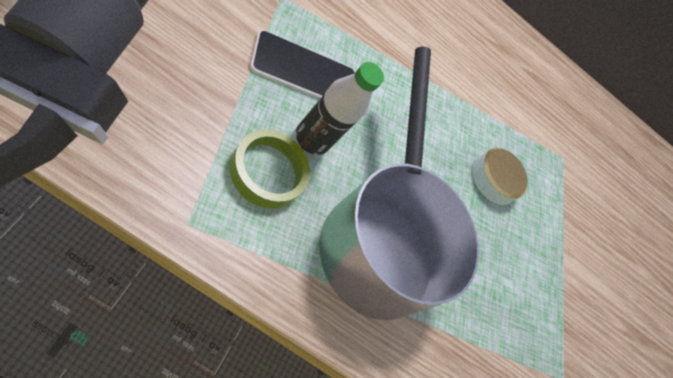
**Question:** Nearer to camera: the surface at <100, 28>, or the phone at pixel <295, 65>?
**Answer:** surface at <100, 28>

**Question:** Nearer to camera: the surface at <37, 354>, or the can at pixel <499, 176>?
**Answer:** can at pixel <499, 176>

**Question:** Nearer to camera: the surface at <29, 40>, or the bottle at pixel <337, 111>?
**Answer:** surface at <29, 40>

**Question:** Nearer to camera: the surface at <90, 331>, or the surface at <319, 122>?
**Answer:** surface at <319, 122>

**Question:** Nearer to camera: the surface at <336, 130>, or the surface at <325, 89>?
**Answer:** surface at <336, 130>

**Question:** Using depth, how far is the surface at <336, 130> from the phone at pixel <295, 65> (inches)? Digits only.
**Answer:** 6.2

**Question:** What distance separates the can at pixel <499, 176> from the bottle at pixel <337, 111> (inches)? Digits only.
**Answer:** 12.6

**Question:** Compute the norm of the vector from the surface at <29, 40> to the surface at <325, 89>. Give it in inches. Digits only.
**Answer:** 19.5

